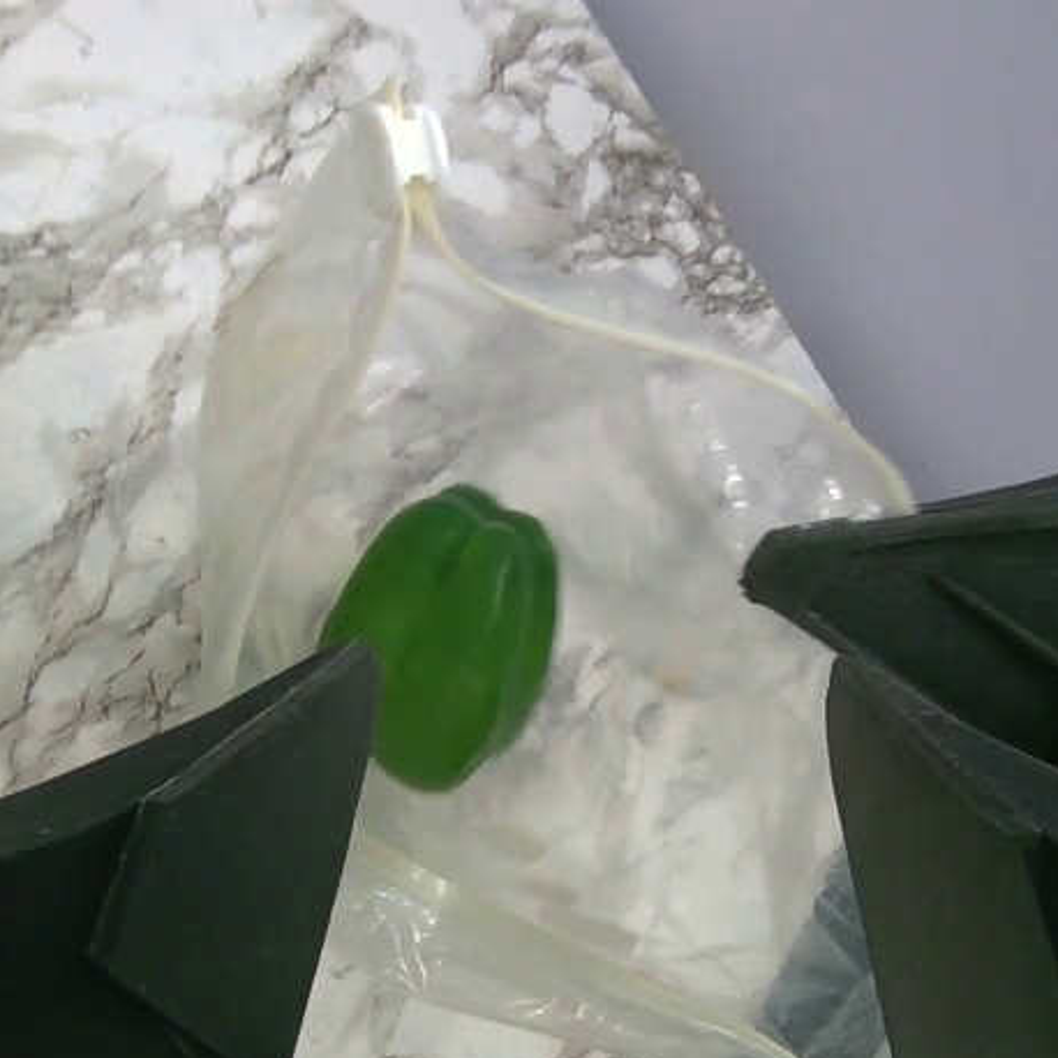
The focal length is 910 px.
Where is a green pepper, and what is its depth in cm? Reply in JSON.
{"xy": [444, 659], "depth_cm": 26.8}
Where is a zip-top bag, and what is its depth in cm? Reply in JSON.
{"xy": [650, 765], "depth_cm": 46.4}
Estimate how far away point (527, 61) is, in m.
0.522
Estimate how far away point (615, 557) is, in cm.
48.1
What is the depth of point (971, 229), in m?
0.562
